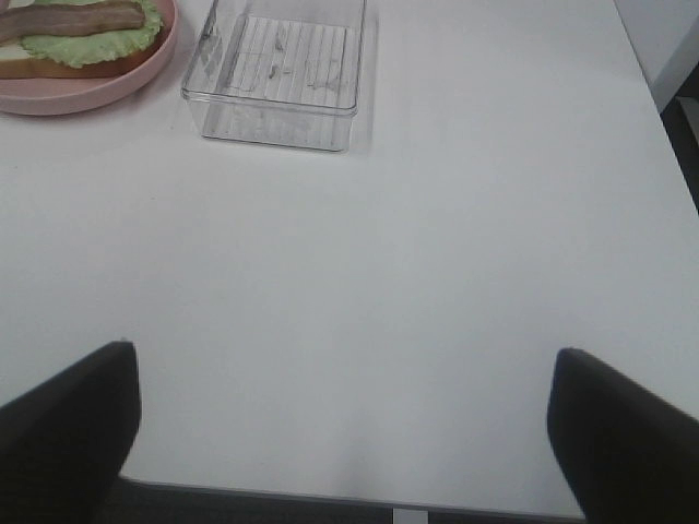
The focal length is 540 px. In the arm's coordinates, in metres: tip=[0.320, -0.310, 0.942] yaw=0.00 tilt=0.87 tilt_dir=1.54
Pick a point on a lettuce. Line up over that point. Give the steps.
Lettuce: pixel (76, 51)
Spot straight below the gripper: (328, 481)
Error right in the image ≈ -0.209 m
Error up in the image ≈ 0.323 m
Image right, in the arm's axes = (cos(yaw), sin(yaw)) = (cos(0.00), sin(0.00)) = (1.000, 0.000)
Image up, in the arm's axes = (-sin(yaw), cos(yaw)) = (0.000, 1.000)
Move = error right × image right + error up × image up = -0.209 × (1.000, 0.000) + 0.323 × (0.000, 1.000) = (-0.209, 0.323) m
Goal = tip + move = (0.320, -0.310) + (-0.209, 0.323) = (0.111, 0.013) m
Distance to move = √((-0.209)² + 0.323²) = 0.385 m
Lined up before the move (within 0.02 m)? 0.385 ≥ 0.02, so no
